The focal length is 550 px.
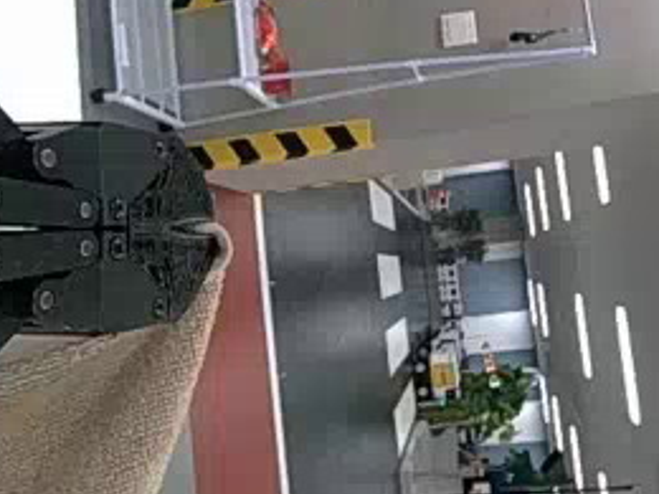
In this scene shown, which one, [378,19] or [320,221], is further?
[320,221]

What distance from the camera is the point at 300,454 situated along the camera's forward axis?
3330 millimetres

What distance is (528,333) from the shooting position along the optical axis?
964.0 cm

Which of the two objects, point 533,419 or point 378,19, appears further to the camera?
point 533,419

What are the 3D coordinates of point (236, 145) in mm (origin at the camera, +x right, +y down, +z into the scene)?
(-342, -385, 2125)

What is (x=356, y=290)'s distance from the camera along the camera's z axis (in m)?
5.32

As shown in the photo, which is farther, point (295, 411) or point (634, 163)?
point (634, 163)

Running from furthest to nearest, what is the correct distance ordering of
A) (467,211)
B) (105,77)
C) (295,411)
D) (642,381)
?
(467,211), (642,381), (295,411), (105,77)

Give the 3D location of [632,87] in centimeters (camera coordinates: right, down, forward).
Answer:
(103.5, -54.7, 174.2)

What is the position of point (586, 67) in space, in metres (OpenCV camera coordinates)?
(0.891, -0.625, 1.784)

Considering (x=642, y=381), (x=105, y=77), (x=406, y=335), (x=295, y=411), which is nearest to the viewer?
(x=105, y=77)

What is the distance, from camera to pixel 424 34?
195.1cm

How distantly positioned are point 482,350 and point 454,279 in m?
1.39

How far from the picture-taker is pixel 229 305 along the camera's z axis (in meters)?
2.61

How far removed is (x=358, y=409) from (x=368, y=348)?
2.614ft

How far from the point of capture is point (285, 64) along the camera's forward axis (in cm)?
189.4

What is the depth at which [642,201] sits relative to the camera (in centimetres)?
463.3

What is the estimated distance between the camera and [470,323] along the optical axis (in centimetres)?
993.9

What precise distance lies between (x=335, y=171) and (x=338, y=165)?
11.4cm

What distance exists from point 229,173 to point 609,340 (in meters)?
5.88

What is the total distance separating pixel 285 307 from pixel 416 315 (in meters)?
6.48

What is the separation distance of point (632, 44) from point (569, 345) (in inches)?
309.33

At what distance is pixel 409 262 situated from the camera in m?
9.36
